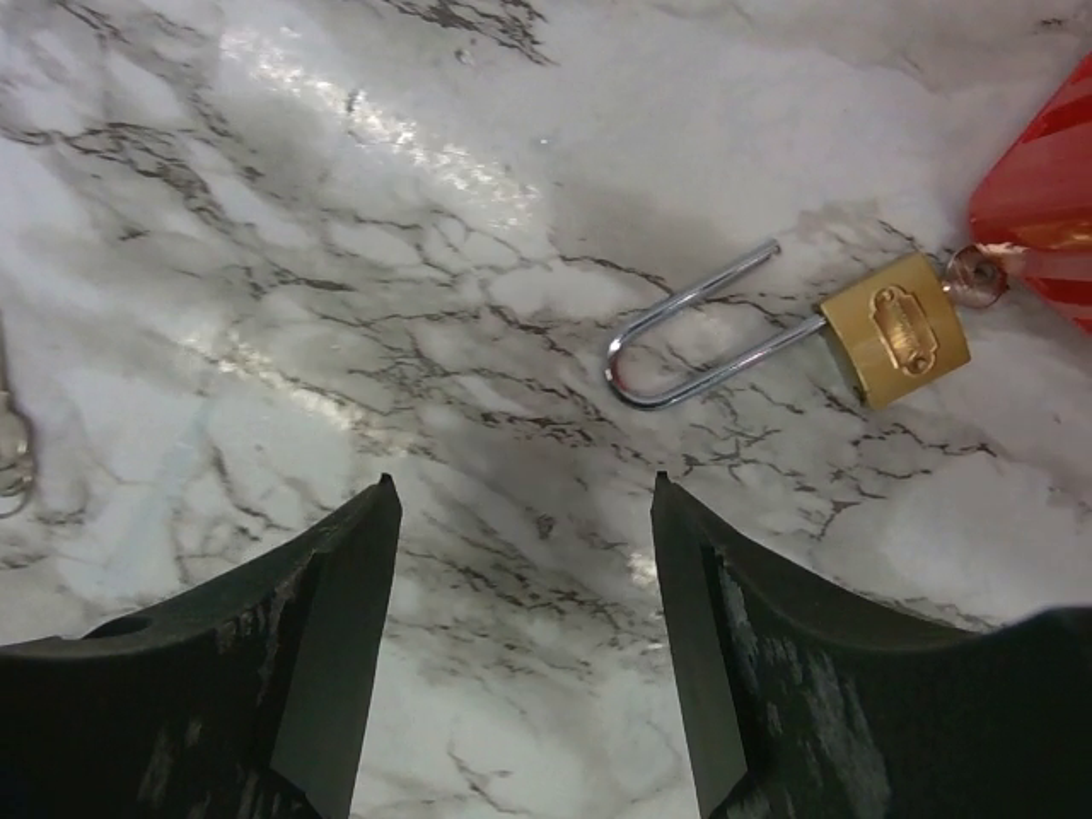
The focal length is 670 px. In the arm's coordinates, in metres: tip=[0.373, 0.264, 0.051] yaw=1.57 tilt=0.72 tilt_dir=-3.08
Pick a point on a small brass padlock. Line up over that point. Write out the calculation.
Small brass padlock: pixel (896, 325)
Where the gripper would land: (533, 468)
Offset right in the image ≈ 0.087 m
Offset up in the image ≈ 0.038 m
Image right, in the arm's axes = (cos(yaw), sin(yaw)) = (cos(1.57), sin(1.57)) = (0.001, 1.000)
Image up, in the arm's axes = (-sin(yaw), cos(yaw)) = (-1.000, 0.001)
Move = offset right × image right + offset up × image up = 0.087 × (0.001, 1.000) + 0.038 × (-1.000, 0.001) = (-0.038, 0.087) m
Goal = tip + move = (0.373, 0.264) + (-0.038, 0.087) = (0.335, 0.351) m
Distance to move = √((-0.038)² + 0.087²) = 0.095 m
Lined up before moving (within 0.02 m)? 0.095 ≥ 0.02, so no
